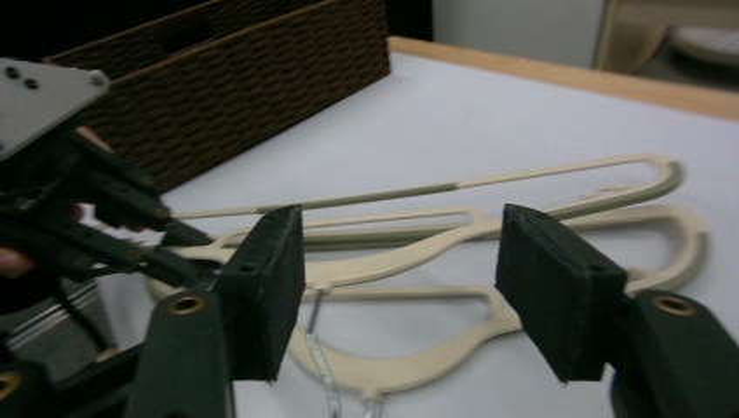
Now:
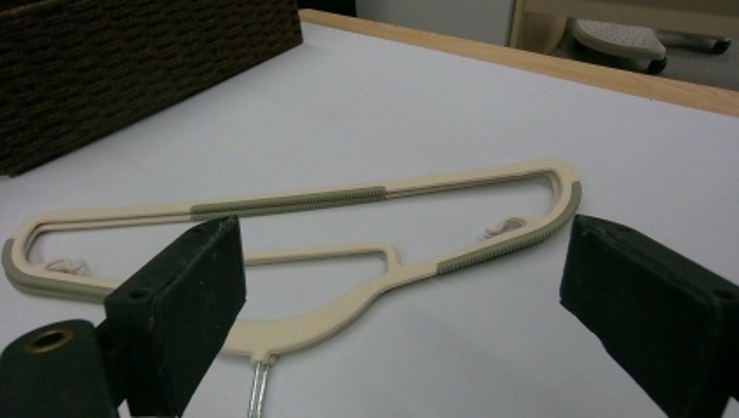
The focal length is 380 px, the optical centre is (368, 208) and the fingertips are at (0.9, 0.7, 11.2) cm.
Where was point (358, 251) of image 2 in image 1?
[459, 293]
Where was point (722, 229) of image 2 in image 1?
out of view
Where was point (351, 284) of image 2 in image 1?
[456, 327]
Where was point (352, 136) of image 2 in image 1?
[446, 171]
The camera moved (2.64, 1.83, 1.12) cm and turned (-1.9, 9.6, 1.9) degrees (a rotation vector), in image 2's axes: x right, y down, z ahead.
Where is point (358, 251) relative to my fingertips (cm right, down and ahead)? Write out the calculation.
In image 1: (459, 293)
Lens distortion: small
Without the rotation = (459, 293) rotated by (1.9, -9.6, -1.9) degrees = (396, 276)
Disparity in x = 396 - 358 = 38 px
Pixels from centre = 396 - 368 = 28 px
Depth = (focal length * move right - pixels from centre * move ahead) / disparity = (380 * 2.64 - 28 * 1.12) / 38 = (1003.2 - 31.36) / 38 = 971.84 / 38 = 25.6 cm
Right of the camera = (x - centre x) * depth / focal length = (358 - 368) * 25.6 / 380 = -0.7 cm
Down from the camera = (y - centre y) * depth / focal length = (251 - 208) * 25.6 / 380 = 2.9 cm
From the fingertips = (right, down, depth) - fingertips = (-0.7, 2.9, 25.6) - (0.9, 0.7, 11.2) = (-1.6, 2.2, 14.4) cm
If I closed now, would that point be between the fingertips? no
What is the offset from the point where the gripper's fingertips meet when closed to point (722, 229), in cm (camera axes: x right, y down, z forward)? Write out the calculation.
In image 1: out of view, so can't triangulate
Depth by eye ≈ 23.2 cm
Right of the camera ≈ 21.8 cm
Down from the camera ≈ 1.3 cm
From the fingertips = (right, down, depth) - fingertips = (21.8, 1.3, 23.2) - (0.9, 0.7, 11.2) = (20.9, 0.6, 12.0) cm
If I closed now, would that point be between the fingertips? no
